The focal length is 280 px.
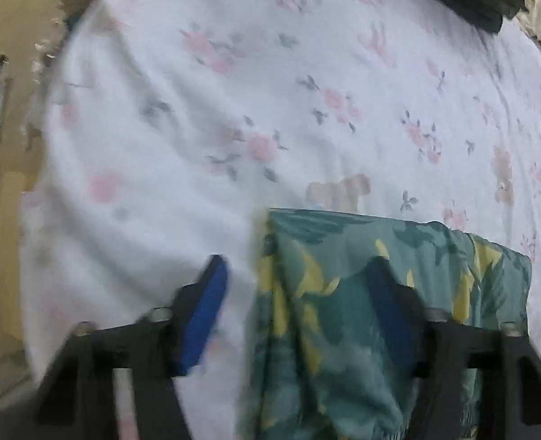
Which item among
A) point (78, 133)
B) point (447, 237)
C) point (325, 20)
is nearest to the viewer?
point (78, 133)

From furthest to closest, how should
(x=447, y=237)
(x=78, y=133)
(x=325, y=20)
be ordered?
1. (x=325, y=20)
2. (x=447, y=237)
3. (x=78, y=133)

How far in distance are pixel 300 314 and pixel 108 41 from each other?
0.713ft

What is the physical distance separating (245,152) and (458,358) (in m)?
0.15

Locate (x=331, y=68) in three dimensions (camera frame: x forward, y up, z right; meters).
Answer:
(0.188, 0.117, 0.046)

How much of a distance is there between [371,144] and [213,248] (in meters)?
0.13

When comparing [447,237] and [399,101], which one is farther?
[399,101]

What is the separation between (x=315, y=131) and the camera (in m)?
0.18

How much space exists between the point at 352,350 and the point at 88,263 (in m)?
0.15

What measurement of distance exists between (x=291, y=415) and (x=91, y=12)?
0.32 meters

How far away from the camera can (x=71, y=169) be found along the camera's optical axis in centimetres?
13.0

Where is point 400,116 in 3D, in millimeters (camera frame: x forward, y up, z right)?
(201, 85, 108)

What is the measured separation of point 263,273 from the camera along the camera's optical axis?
0.16m

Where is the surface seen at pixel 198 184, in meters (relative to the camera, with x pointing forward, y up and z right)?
(0.156, 0.020, -0.042)

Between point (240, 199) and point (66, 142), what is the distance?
11.7 cm

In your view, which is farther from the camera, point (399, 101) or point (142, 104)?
point (399, 101)

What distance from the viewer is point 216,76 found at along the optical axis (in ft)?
0.54

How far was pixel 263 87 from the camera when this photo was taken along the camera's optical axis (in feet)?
0.56

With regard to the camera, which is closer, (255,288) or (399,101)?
(255,288)

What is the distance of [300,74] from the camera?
0.18m

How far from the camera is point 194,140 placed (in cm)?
15.7

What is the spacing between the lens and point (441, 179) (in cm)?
20.4

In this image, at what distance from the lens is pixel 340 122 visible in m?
0.18
